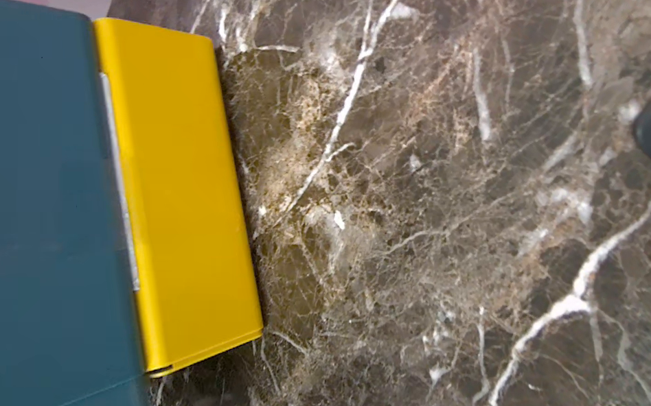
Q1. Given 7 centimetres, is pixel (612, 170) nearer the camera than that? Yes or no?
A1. no

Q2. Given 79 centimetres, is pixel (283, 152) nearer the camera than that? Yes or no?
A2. yes

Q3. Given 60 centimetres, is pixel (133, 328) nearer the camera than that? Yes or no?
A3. yes

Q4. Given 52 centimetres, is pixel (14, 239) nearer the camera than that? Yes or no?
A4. yes

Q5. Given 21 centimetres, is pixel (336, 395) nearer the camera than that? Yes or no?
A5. no

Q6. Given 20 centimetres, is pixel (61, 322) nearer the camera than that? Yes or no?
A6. no

